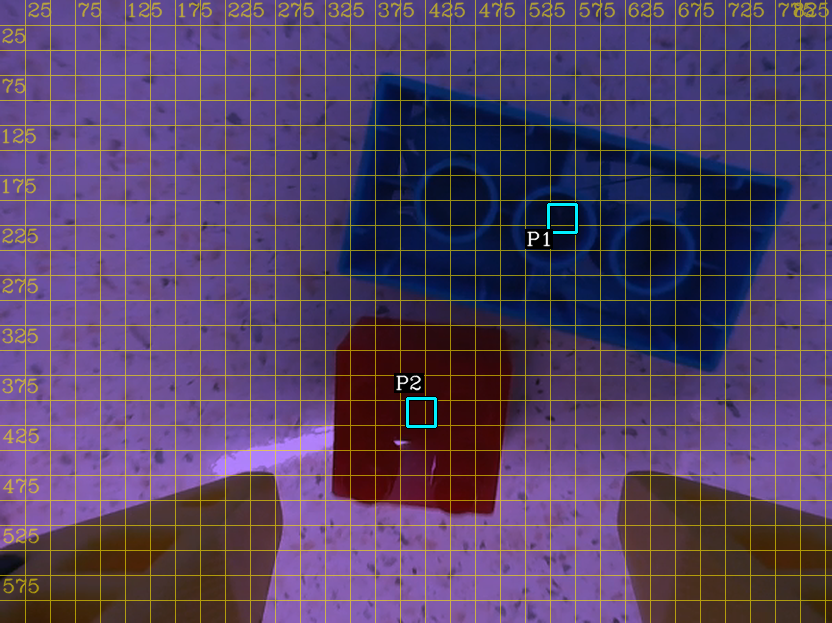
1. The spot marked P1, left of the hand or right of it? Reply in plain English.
Right, judging by the image.
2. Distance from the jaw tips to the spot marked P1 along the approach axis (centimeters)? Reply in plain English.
About 2.5 cm.
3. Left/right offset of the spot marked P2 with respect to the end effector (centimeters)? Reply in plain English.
0.5 cm left to line up with the spot marked P2.
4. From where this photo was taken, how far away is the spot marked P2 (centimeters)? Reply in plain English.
The camera is 9.6 cm from the spot marked P2.
